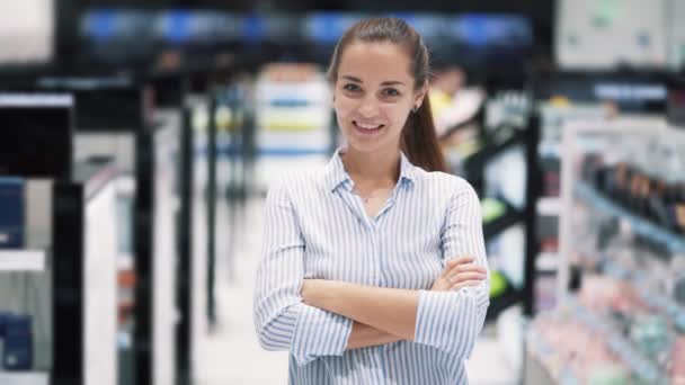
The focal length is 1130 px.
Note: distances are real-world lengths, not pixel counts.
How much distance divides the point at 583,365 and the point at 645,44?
15472 millimetres

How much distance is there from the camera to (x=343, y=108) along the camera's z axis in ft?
6.58

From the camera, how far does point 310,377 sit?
204 centimetres

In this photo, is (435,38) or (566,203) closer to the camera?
(566,203)

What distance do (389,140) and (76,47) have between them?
1740cm

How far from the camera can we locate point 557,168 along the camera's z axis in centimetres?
713

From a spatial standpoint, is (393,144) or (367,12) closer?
(393,144)

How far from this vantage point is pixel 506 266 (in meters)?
4.74

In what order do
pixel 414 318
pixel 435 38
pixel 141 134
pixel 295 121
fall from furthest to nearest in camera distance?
pixel 435 38 → pixel 295 121 → pixel 141 134 → pixel 414 318

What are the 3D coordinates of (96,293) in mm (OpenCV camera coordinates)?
(-716, 293, 3273)

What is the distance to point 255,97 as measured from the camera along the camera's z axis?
43.3ft

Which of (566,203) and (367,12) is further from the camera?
(367,12)

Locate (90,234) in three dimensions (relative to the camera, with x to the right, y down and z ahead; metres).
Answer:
(-0.70, 0.12, 3.13)

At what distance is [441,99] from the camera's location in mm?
9188

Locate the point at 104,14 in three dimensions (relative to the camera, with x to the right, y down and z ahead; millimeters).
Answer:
(-4008, -3003, 18922)

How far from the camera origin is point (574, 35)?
1909cm

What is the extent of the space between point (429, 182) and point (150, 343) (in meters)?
3.00

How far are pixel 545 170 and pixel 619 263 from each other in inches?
100

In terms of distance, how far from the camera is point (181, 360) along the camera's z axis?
244 inches

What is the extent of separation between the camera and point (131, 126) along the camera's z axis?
509 centimetres

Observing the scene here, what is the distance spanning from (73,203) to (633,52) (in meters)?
17.1

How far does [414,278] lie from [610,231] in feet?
9.92

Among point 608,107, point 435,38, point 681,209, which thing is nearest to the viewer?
point 681,209
